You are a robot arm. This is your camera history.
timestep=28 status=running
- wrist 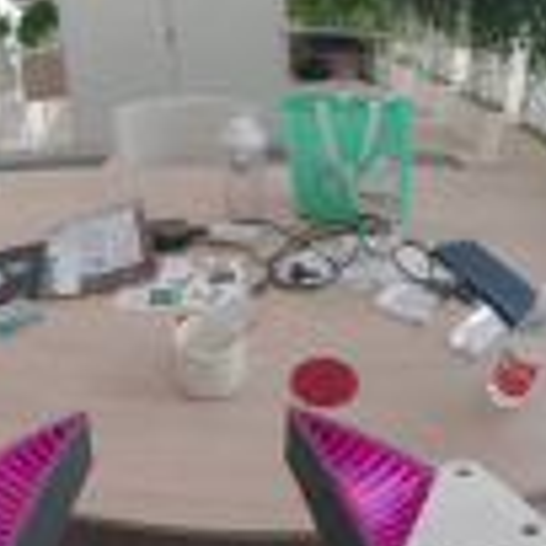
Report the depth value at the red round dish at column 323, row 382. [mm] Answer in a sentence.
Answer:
In camera coordinates, the red round dish at column 323, row 382 has a depth of 600 mm.
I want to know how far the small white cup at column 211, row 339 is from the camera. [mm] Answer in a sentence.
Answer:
The camera is separated from the small white cup at column 211, row 339 by 606 mm.
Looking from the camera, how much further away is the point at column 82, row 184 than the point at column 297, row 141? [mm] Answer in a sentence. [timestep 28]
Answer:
Along the viewing axis, the point at column 82, row 184 lies beyond the point at column 297, row 141 by 238 mm.
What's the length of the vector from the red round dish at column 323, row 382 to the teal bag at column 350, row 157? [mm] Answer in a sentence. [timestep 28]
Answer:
The direct distance between the red round dish at column 323, row 382 and the teal bag at column 350, row 157 works out to 472 mm.
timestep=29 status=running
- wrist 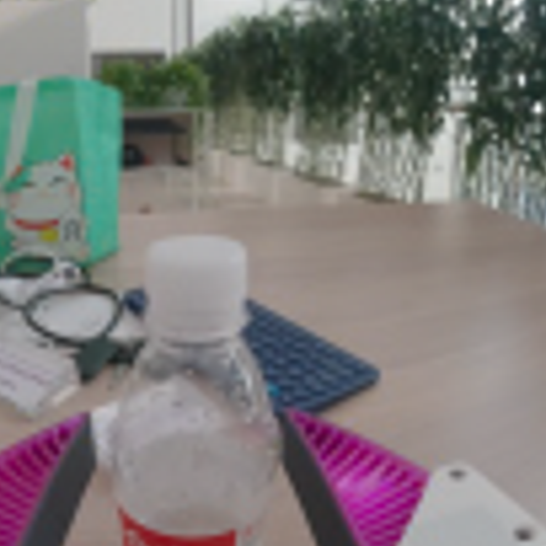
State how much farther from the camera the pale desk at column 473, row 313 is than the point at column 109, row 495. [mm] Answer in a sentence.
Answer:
Taking the point at column 109, row 495 as the reference, the pale desk at column 473, row 313 is farther away by 297 mm.
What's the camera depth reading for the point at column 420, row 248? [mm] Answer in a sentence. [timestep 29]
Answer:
Seen from the camera, the point at column 420, row 248 lies at a depth of 797 mm.
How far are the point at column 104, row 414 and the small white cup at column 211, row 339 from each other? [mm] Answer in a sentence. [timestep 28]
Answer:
The vector from the point at column 104, row 414 to the small white cup at column 211, row 339 has a length of 169 mm.
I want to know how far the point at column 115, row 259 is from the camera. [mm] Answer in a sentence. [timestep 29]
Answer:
Looking through the camera, the point at column 115, row 259 is about 654 mm away.
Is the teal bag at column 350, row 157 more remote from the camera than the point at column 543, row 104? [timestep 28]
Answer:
No.
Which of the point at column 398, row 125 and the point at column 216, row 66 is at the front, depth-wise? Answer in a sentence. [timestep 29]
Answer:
Out of the point at column 398, row 125 and the point at column 216, row 66, closest to the camera is the point at column 398, row 125.
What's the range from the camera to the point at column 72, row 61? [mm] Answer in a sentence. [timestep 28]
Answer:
In camera coordinates, the point at column 72, row 61 has a depth of 2741 mm.
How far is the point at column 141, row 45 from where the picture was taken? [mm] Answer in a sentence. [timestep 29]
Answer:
Looking through the camera, the point at column 141, row 45 is about 5876 mm away.
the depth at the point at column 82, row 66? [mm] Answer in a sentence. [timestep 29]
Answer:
The camera sees the point at column 82, row 66 at a depth of 2441 mm.
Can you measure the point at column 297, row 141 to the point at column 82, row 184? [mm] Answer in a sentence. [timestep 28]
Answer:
The distance from the point at column 297, row 141 to the point at column 82, row 184 is 598 mm.
